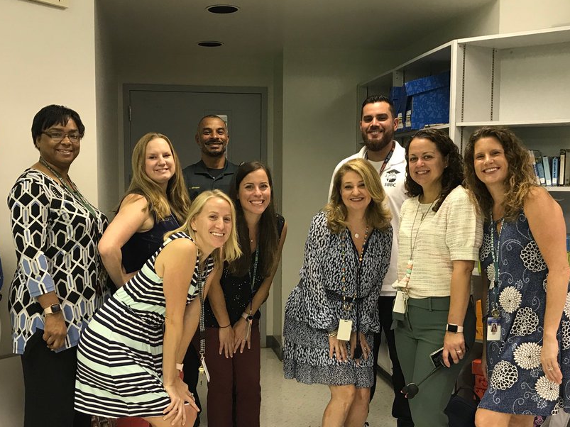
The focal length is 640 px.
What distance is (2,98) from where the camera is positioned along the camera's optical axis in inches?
112

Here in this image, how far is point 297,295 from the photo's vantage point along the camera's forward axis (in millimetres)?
2857

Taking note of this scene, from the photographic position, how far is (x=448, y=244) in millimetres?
2432

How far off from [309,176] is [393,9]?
5.32ft

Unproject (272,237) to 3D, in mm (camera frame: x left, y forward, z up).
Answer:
(57, 2953, -115)

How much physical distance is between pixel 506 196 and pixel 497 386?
679 millimetres

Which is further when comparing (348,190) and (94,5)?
(94,5)

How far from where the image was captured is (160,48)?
508 cm

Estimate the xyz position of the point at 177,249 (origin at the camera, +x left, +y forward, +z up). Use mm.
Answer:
(390, 2294, -131)

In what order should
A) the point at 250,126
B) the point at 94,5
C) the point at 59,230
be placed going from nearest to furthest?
the point at 59,230 → the point at 94,5 → the point at 250,126

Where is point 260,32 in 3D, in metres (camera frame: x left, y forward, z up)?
(0.17, 4.52, 1.28)

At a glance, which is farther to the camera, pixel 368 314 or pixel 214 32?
pixel 214 32

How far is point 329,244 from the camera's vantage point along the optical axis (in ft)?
8.79

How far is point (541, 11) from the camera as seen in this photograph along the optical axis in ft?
11.6

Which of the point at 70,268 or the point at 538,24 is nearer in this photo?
the point at 70,268

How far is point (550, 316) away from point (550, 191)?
136 cm

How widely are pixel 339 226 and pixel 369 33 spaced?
2381 mm

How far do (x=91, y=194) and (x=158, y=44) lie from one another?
2096mm

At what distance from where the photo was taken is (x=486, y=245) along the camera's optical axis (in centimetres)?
237

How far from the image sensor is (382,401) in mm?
4129

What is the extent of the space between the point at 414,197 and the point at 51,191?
146 cm

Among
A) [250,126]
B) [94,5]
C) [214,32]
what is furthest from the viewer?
[250,126]

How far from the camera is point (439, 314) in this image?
8.16 ft
